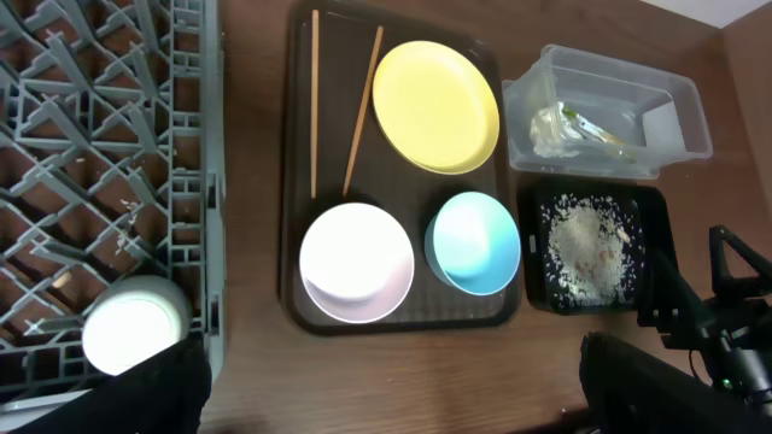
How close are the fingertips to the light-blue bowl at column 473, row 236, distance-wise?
About 41.4 cm
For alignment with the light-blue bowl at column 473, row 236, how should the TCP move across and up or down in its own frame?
10.6 cm to the right, 16.8 cm down
